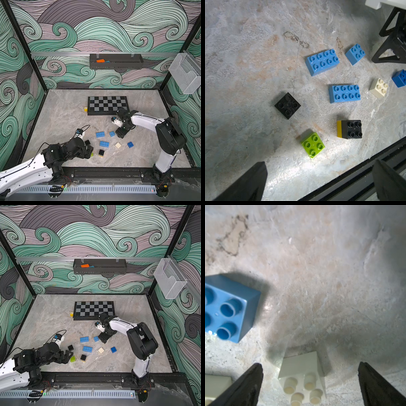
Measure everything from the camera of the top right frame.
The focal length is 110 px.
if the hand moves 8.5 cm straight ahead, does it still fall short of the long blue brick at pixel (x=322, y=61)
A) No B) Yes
B
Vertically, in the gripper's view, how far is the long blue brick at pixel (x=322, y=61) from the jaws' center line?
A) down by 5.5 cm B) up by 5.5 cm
B
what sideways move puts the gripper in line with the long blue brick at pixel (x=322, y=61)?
right by 0.6 cm
